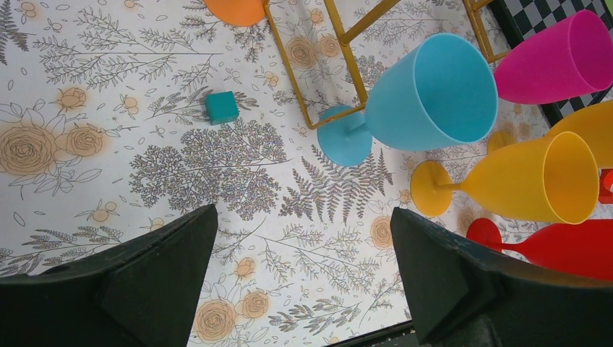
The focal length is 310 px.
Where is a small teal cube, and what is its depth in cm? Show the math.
Pixel: (222, 108)
Edges: (219, 93), (225, 122)
Size in pixels = √((225 − 219)² + (122 − 93)²) = 30 px
Physical size ≈ 2.8 cm
Distance = focal length × physical size / size in pixels = 310 × 2.8 / 30 = 28.9 cm
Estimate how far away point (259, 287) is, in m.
0.319
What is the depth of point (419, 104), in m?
0.211
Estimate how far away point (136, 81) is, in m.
0.293
